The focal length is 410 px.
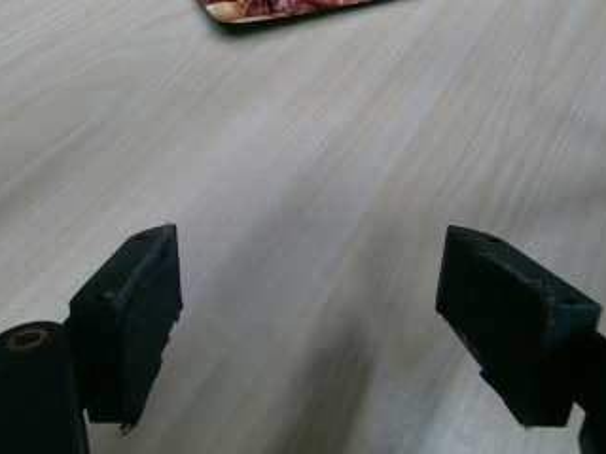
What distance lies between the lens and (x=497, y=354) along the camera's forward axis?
0.08m

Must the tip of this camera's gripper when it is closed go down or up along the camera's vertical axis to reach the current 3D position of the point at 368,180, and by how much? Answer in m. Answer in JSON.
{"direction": "up", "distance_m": 0.027}

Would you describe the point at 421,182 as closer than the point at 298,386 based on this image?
No

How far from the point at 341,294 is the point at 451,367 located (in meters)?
0.04

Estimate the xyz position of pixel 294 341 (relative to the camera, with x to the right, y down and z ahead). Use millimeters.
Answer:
(-3, 37, 134)

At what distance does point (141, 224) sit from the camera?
0.494 ft

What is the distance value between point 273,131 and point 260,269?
67 mm

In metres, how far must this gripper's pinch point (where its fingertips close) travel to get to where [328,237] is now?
0.04

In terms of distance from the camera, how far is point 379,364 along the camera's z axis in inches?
5.23

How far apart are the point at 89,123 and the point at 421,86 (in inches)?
6.14

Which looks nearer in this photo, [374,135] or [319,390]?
[319,390]

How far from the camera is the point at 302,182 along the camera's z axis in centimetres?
16.8

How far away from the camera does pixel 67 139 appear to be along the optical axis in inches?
6.62

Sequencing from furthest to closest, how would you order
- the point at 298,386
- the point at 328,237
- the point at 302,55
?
the point at 302,55 → the point at 328,237 → the point at 298,386

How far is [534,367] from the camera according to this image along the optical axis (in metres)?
0.07

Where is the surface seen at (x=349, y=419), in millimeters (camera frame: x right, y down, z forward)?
(14, 57, 124)

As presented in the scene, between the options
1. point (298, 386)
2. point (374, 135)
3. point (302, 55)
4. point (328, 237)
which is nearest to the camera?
point (298, 386)

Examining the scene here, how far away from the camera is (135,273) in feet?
0.24

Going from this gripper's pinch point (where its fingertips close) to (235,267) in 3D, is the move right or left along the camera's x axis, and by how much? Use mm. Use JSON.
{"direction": "left", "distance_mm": 26}

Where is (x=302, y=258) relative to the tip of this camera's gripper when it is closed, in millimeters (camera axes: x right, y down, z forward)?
(-2, 4, 36)

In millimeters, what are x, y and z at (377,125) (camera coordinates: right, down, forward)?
(33, -46, 188)

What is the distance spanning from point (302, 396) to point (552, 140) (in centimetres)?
15.9

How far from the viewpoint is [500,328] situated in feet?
0.27

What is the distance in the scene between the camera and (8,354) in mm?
59

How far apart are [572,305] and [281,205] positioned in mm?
106

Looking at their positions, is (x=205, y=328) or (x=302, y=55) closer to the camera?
(x=205, y=328)
